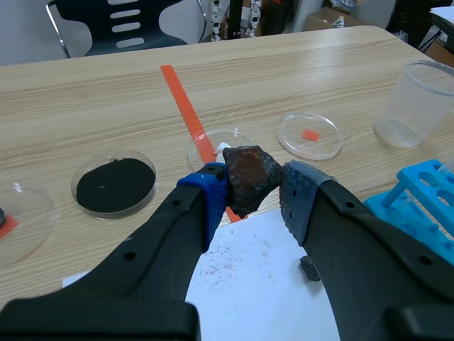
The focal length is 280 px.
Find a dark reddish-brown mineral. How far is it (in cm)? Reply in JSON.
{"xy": [254, 173], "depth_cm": 13.9}
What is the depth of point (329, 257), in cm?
11.0
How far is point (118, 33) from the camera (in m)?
1.055
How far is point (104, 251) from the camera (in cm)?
26.1
